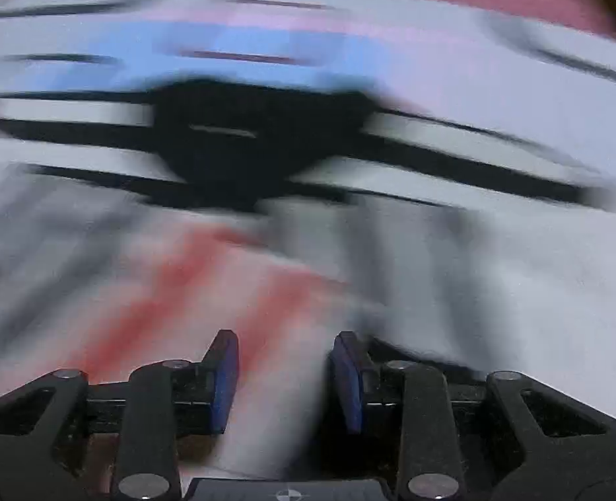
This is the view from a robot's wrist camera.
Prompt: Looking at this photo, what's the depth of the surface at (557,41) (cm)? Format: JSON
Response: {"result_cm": 37.0}

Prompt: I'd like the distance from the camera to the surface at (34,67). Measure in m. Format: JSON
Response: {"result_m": 0.322}

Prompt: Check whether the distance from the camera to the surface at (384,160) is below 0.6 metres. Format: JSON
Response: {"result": true}

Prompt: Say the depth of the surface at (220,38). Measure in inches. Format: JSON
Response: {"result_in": 13.6}

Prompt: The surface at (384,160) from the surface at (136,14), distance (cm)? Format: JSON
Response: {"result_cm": 28.3}

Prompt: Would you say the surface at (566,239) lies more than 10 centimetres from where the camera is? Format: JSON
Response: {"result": true}

